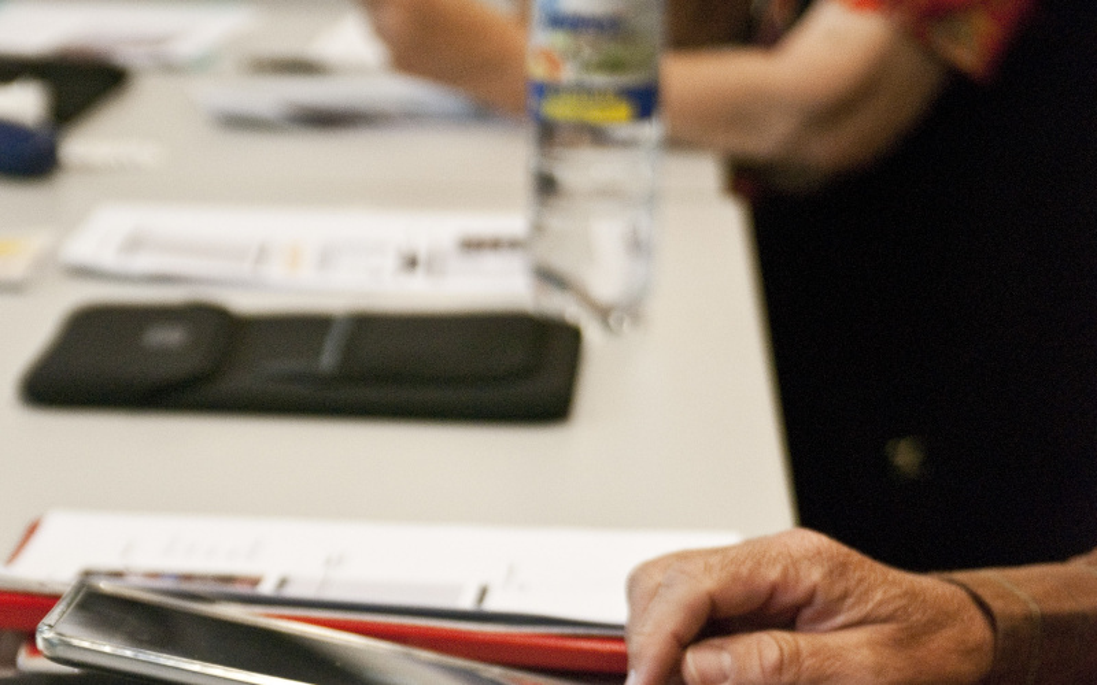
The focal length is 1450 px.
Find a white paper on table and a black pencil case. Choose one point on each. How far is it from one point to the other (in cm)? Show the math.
White paper on table: pixel (306, 250), depth ~ 77.0 cm
Black pencil case: pixel (310, 365), depth ~ 64.4 cm
Offset across the image ~ 6.4 cm
Depth offset = 77.0 - 64.4 = 12.6 cm
Straight-line distance = sqrt(offset across the image**2 + depth offset**2) = sqrt(6.4**2 + 12.6**2) = 14.1 cm
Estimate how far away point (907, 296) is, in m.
0.978
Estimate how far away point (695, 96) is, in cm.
93.8
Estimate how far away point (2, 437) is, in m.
0.627
